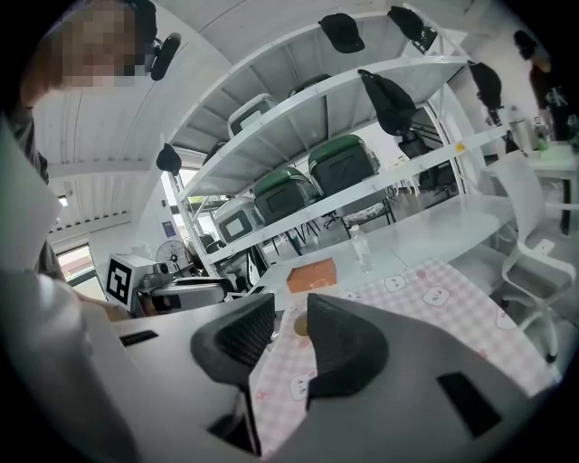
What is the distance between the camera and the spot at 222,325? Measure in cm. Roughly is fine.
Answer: 5 centimetres.
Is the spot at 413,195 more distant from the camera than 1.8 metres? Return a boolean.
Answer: True
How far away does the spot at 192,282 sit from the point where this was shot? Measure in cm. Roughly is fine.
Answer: 20 centimetres.
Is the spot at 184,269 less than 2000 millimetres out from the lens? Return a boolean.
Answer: False
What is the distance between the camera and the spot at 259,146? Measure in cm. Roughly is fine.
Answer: 67 centimetres.
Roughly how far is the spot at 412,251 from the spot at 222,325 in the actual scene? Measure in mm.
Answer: 767 millimetres.
